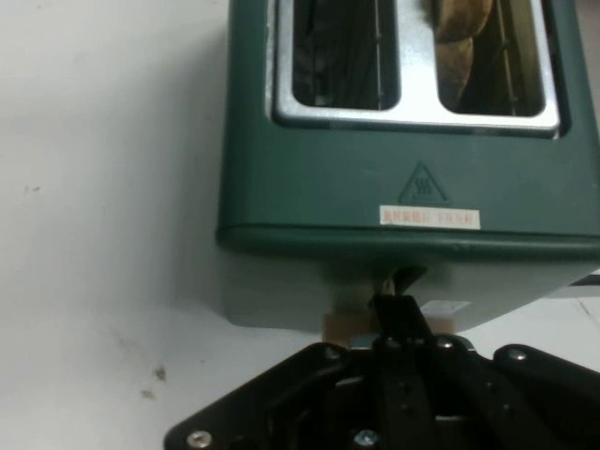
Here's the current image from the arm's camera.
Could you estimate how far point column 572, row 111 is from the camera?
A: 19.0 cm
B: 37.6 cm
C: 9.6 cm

A: 19.0 cm

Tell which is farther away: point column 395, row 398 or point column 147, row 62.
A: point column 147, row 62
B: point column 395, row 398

A: point column 147, row 62

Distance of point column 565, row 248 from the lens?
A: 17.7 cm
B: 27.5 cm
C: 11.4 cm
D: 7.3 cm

A: 17.7 cm

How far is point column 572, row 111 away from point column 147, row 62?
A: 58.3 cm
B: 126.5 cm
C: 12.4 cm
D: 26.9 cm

D: 26.9 cm

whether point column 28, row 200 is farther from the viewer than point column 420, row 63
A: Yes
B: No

A: Yes

